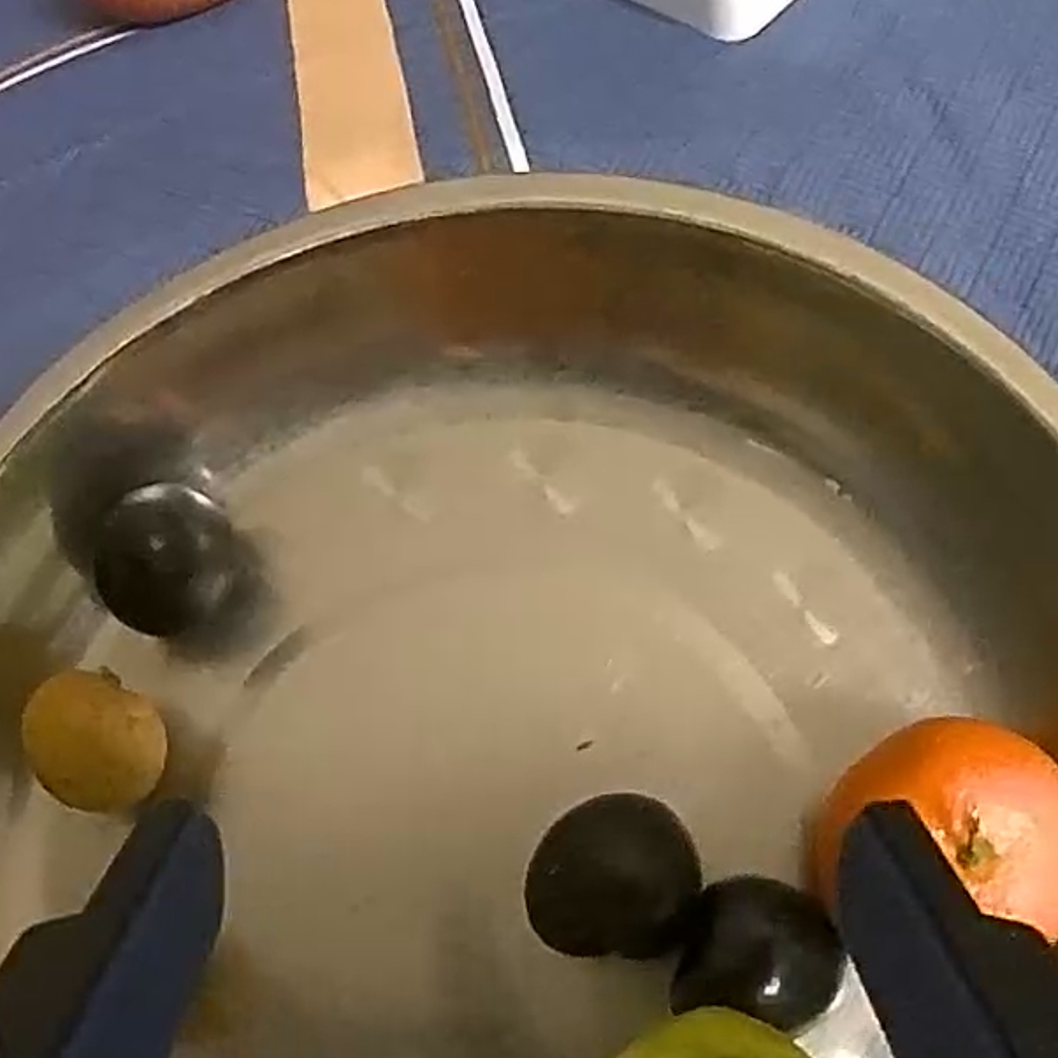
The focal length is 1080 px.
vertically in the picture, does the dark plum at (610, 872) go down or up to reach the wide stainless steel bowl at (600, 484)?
up
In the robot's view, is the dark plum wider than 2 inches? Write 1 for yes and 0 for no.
0
